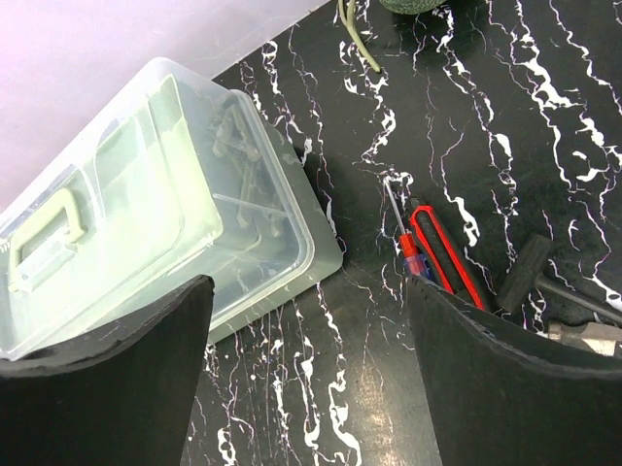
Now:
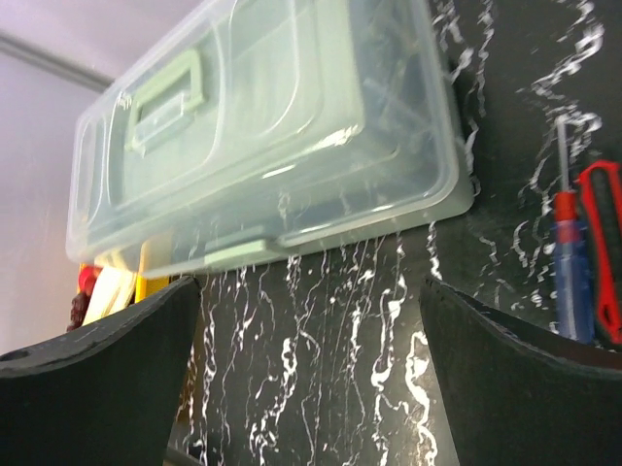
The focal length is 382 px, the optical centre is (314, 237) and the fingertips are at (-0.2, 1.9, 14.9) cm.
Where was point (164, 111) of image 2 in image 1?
[46, 247]
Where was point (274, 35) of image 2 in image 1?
[131, 168]
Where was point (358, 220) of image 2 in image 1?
[255, 296]
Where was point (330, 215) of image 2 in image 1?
[231, 297]
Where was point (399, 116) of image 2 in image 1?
[254, 211]
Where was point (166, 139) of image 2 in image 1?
[52, 273]
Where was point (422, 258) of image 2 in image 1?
[318, 316]
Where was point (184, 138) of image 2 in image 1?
[71, 268]
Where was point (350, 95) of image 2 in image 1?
[205, 207]
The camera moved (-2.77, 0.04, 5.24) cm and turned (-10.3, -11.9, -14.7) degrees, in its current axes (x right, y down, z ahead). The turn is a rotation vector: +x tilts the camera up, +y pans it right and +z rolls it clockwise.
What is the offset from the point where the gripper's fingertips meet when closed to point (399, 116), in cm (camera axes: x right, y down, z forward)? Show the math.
Same point in image 1: (254, 211)
Lens distortion: small
With the camera's turn undone = (254, 211) rotated by (10.3, 11.9, 14.7) degrees = (350, 137)
Shift in x = 350 - 399 = -49 px
Pixels from centre = 350 - 314 = 36 px
Depth = (focal length * move right - pixels from centre * move ahead) / shift = (382 * (-2.77) - 36 * 5.24) / (-49) = (-1058.14 - 188.64) / (-49) = -1246.78 / (-49) = 25.4 cm
Right of the camera = (x - centre x) * depth / focal length = (399 - 314) * 25.4 / 382 = 5.7 cm
Down from the camera = (y - centre y) * depth / focal length = (116 - 237) * 25.4 / 382 = -8.0 cm
Offset = (right, down, depth) - fingertips = (5.7, -8.0, 25.4) - (-0.2, 1.9, 14.9) = (5.9, -9.9, 10.5) cm
Would the fingertips close on that exact spot? no
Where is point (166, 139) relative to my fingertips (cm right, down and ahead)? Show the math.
Same point in image 1: (52, 273)
Lens distortion: small
With the camera's turn undone = (52, 273) rotated by (10.3, 11.9, 14.7) degrees = (160, 153)
Shift in y = 153 - 139 = 14 px
Pixels from centre = 153 - 237 = -84 px
Depth = (focal length * move down - pixels from centre * move ahead) / shift = (382 * 0.04 - (-84) * 5.24) / 14 = (15.28 - (-440.16)) / 14 = 455.44 / 14 = 32.5 cm
Right of the camera = (x - centre x) * depth / focal length = (166 - 314) * 32.5 / 382 = -12.6 cm
Down from the camera = (y - centre y) * depth / focal length = (139 - 237) * 32.5 / 382 = -8.3 cm
Offset = (right, down, depth) - fingertips = (-12.6, -8.3, 32.5) - (-0.2, 1.9, 14.9) = (-12.4, -10.2, 17.6) cm
Would the fingertips close on that exact spot? no
